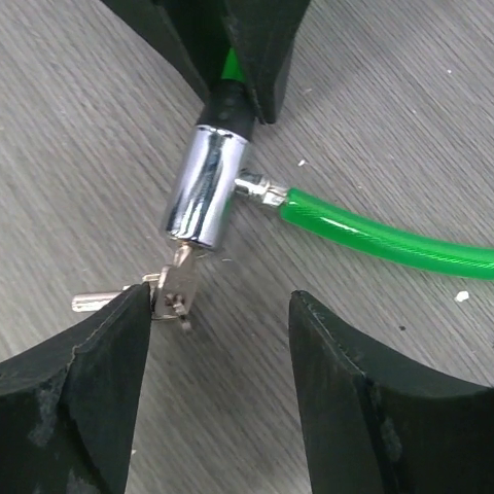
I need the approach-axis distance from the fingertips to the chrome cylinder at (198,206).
Approx. 2.3cm.
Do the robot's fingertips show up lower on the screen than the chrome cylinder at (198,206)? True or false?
True.
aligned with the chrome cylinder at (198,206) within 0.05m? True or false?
True.
